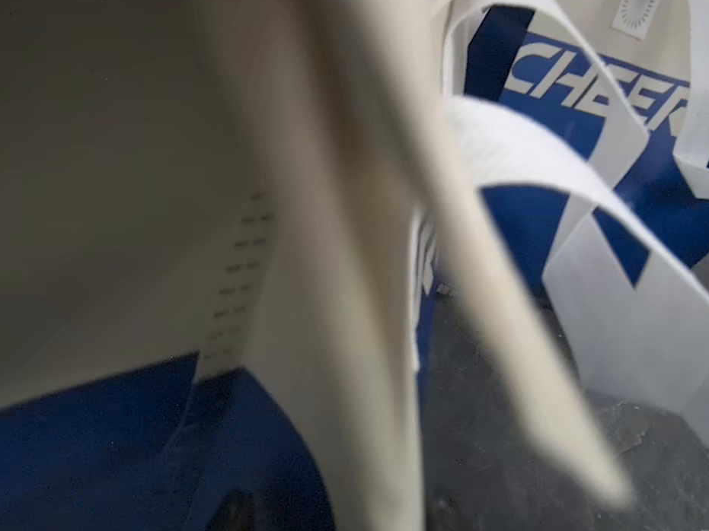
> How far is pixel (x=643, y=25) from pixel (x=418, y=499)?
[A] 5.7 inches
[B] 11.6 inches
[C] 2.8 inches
[B]
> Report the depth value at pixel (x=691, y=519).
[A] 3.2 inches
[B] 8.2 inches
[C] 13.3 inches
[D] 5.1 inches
[C]
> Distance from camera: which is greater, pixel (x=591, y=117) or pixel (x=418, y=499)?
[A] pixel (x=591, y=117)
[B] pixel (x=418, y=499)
[A]
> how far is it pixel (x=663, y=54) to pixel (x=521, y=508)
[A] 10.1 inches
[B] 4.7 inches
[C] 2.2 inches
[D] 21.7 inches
[A]
